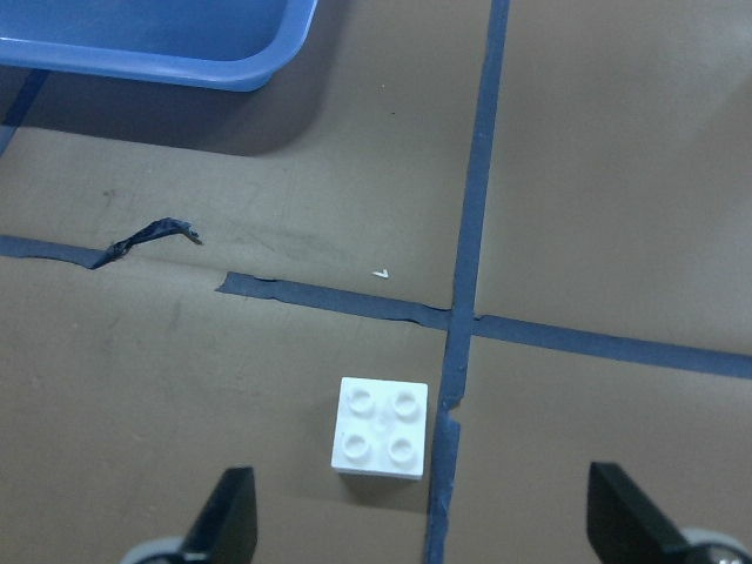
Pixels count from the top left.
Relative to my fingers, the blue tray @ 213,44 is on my left.
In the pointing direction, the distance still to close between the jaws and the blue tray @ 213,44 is 153 millimeters.
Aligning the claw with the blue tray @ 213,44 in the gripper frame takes 103 millimeters to the left and 173 millimeters up.
